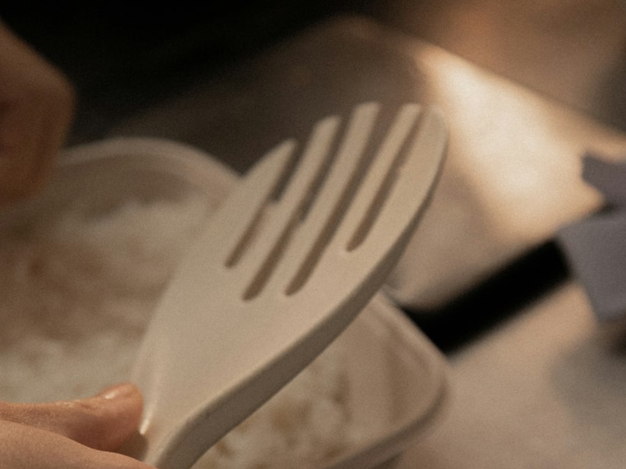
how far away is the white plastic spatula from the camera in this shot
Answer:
19.5 in
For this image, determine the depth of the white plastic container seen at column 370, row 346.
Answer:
20.8 in
